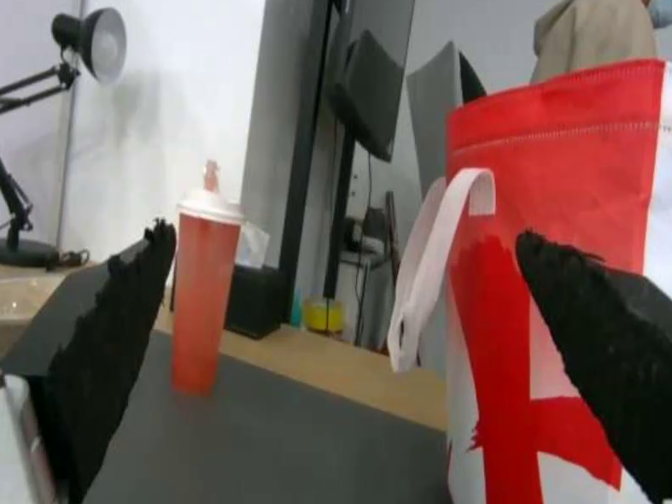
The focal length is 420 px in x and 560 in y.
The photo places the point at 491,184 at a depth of 0.250 metres.
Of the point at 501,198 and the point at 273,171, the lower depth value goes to the point at 501,198.
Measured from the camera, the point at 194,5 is 0.988 metres away.
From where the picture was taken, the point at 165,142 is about 1.015 metres away.
